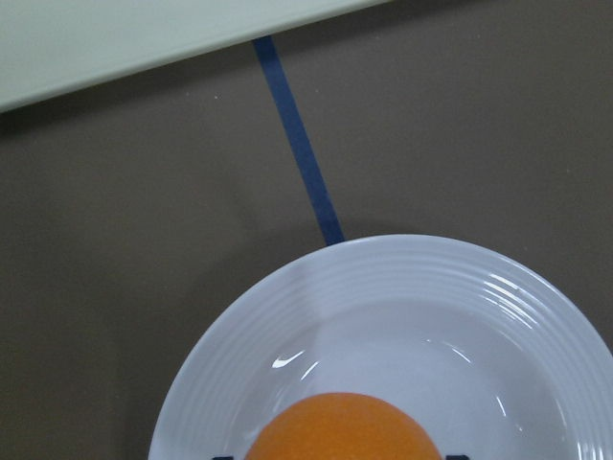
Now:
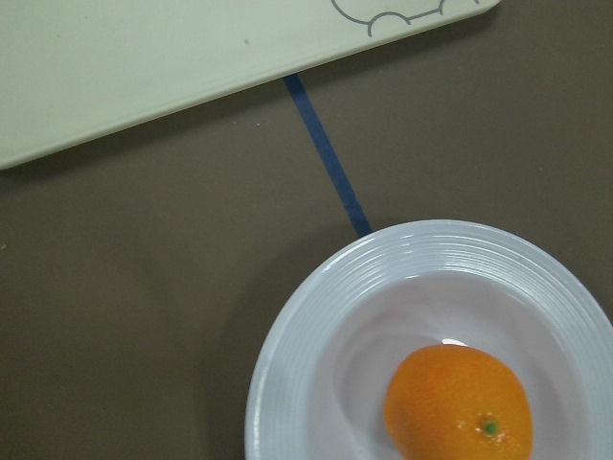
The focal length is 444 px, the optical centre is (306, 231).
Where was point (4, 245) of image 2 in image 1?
out of view
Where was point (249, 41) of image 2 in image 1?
out of view
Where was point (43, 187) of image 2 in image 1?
out of view
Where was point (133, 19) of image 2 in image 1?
out of view
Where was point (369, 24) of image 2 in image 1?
out of view
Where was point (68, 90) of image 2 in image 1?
out of view
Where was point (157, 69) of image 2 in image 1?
out of view
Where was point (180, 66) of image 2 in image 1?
out of view
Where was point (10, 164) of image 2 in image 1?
out of view
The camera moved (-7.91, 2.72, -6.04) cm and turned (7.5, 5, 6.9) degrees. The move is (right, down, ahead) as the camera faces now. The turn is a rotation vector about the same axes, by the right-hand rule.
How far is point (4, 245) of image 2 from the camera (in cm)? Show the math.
Same point in image 1: out of view, so can't triangulate
Depth by eye ≈ 24.1 cm
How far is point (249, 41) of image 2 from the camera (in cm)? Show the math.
Same point in image 1: out of view, so can't triangulate
Depth by eye ≈ 27.9 cm
